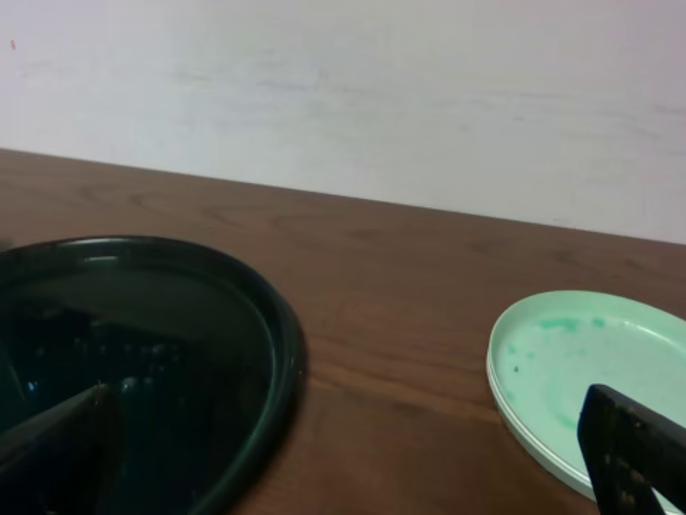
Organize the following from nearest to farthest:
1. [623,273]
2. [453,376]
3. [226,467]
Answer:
[226,467], [453,376], [623,273]

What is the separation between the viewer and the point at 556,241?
53.6 cm

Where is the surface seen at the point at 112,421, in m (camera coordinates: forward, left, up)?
(0.093, 0.047, -0.033)

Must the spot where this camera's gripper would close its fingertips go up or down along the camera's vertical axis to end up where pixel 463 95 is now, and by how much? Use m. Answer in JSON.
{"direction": "up", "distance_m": 0.219}

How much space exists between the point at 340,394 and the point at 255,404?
0.196 feet

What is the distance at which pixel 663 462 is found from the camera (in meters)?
0.07

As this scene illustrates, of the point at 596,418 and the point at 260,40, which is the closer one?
the point at 596,418

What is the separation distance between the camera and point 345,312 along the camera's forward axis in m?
0.41

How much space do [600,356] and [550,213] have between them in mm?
256

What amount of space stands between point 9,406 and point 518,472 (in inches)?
12.60

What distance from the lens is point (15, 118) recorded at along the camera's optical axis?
0.74 meters

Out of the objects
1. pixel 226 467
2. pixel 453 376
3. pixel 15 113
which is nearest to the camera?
pixel 226 467

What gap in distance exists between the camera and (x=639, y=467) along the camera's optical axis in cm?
7.7

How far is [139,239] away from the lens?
0.46 m

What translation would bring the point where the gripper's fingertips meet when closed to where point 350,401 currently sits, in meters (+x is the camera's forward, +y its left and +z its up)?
(0.225, -0.006, -0.065)

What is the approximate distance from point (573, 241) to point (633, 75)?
0.18 metres

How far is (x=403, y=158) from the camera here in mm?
582

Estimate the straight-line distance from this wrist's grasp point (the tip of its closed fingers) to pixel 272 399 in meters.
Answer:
0.22

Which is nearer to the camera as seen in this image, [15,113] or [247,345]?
[247,345]

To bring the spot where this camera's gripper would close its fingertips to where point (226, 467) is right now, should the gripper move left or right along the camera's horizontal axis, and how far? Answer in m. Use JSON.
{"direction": "left", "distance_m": 0.066}

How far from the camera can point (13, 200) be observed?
0.58 metres

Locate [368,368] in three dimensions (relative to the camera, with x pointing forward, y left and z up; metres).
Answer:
(0.349, -0.019, -0.083)

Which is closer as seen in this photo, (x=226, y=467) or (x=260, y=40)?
(x=226, y=467)

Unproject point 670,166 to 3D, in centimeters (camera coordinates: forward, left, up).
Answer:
(50.1, -35.8, 9.9)

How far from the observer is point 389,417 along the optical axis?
0.31m

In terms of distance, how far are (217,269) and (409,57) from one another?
31.8 cm

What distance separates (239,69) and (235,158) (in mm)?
121
